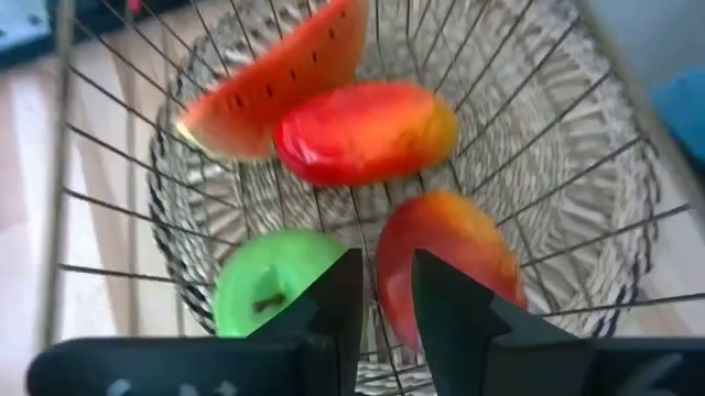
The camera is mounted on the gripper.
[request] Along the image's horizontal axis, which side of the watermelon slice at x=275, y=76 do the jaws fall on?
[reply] right
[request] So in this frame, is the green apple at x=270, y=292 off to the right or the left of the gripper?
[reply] left
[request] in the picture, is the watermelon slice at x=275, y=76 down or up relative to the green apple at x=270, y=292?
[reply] up
